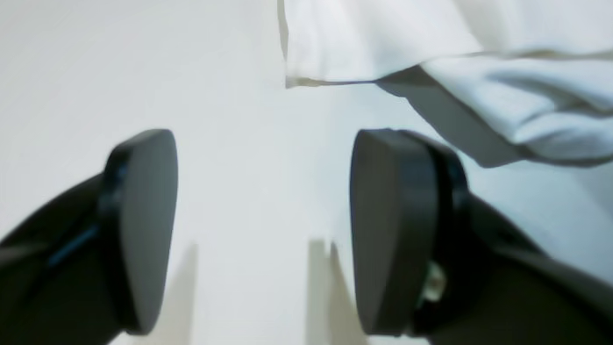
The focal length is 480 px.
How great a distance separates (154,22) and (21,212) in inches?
4.23

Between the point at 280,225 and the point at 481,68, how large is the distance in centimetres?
10.1

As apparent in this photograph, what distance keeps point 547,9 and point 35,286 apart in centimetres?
20.1

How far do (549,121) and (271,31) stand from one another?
124mm

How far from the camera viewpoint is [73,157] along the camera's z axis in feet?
0.694

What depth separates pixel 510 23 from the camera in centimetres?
19.2

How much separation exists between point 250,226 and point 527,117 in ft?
0.385

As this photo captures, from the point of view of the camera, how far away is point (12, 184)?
21.0 centimetres

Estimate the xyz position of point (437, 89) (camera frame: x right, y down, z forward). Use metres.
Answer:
(0.056, -0.036, 0.211)

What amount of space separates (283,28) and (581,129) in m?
0.131

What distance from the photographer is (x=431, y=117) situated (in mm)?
208

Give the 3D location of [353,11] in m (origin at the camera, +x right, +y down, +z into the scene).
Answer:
(0.021, -0.071, 0.215)

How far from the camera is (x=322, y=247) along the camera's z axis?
0.198m

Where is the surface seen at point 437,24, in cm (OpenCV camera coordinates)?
(5.3, -6.1, 20.0)

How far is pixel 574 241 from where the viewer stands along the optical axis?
19.2 centimetres

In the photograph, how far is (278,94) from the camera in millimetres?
215

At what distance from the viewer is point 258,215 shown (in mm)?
202

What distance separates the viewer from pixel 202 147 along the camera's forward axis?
0.692 ft
